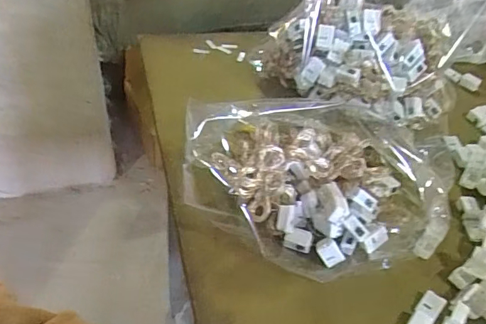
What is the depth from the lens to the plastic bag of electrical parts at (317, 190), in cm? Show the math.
Opposite edges: (183, 185), (453, 185)
Physical size parallel to the image plane ≈ 27.0 cm
Size in pixels = 453 − 183 = 270 px
Focal length ≈ 460 px
Distance = focal length × physical size ÷ size in pixels = 460 × 27.0 ÷ 270 = 46.0 cm
